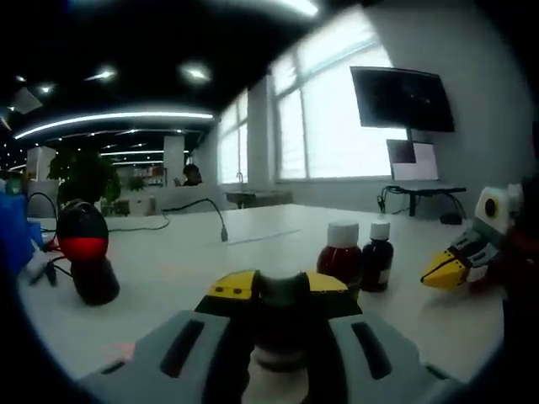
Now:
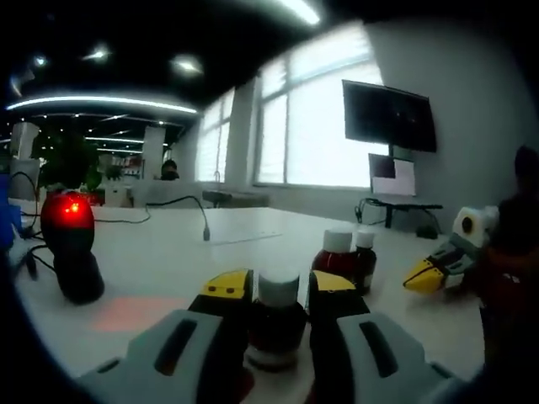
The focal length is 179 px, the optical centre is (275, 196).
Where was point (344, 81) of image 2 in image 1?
[352, 67]
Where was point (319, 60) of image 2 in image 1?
[325, 50]
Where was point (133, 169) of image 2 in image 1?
[156, 178]
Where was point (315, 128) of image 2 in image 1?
[331, 119]
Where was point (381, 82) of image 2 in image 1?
[390, 65]
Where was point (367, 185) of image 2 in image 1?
[388, 173]
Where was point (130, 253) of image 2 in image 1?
[148, 258]
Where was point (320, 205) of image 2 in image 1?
[344, 198]
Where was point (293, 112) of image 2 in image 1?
[307, 106]
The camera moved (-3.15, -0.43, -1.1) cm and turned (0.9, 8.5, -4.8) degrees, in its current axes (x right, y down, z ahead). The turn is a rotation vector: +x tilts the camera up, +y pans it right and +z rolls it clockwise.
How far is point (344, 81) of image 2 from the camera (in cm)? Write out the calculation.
Match in image 1: (352, 67)
Lens distortion: too large to triangulate
Depth by eye ~ 81.9 cm
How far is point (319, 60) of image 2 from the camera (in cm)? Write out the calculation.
Match in image 1: (325, 50)
Lens distortion: too large to triangulate
Depth by eye ~ 160.8 cm
